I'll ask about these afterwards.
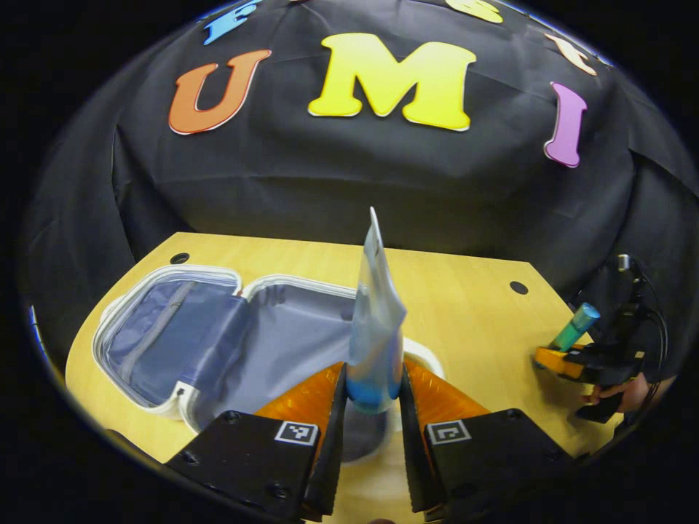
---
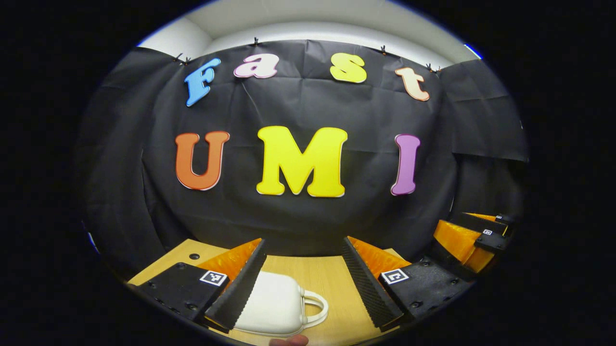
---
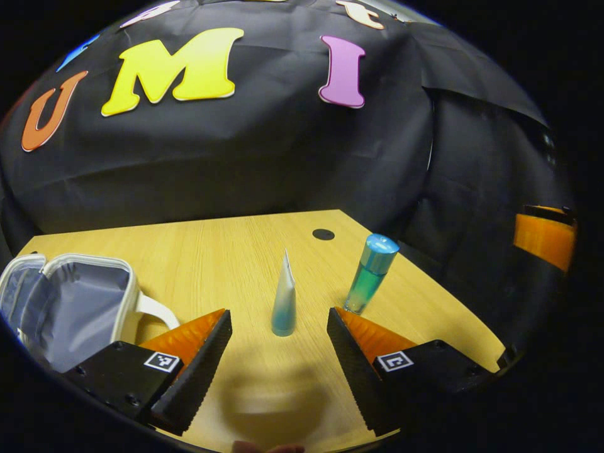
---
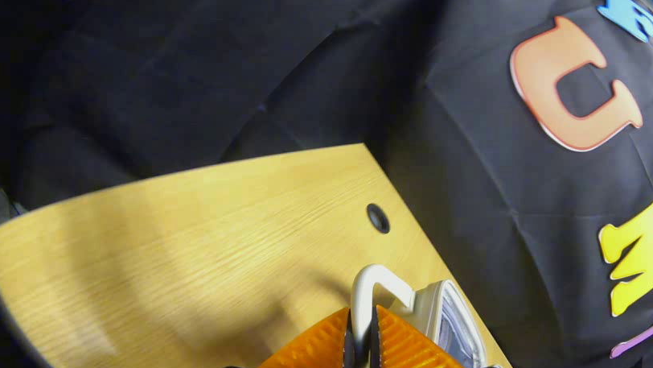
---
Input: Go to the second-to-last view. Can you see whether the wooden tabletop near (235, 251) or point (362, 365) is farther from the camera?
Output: the wooden tabletop near (235, 251)
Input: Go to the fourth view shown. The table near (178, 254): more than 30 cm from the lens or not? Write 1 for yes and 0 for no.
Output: 0
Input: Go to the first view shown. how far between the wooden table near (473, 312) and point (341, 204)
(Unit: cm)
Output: roughly 37.2 cm
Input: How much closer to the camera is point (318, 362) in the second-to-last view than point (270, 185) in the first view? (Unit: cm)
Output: 29.9 cm
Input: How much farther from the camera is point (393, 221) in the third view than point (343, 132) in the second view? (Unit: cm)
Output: 16.7 cm
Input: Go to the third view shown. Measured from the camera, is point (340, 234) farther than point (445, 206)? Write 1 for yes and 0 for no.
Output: 0
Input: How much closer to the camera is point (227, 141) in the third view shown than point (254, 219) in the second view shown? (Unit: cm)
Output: 16.7 cm
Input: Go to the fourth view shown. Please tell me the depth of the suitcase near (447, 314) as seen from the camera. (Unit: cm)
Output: roughly 19.1 cm
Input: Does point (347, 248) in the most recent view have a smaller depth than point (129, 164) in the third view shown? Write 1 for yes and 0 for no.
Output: 1
